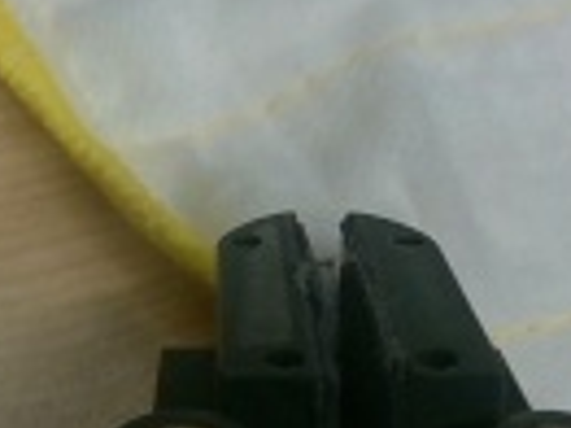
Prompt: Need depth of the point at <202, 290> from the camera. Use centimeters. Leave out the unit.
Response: 10.9

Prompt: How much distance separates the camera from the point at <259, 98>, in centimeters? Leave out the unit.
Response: 14.2

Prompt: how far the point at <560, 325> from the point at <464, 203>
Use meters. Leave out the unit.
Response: 0.022

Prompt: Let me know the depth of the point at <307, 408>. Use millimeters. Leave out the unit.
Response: 77

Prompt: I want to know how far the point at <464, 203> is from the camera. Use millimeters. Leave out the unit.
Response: 140

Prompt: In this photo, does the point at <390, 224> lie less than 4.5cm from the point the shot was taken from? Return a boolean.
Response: False

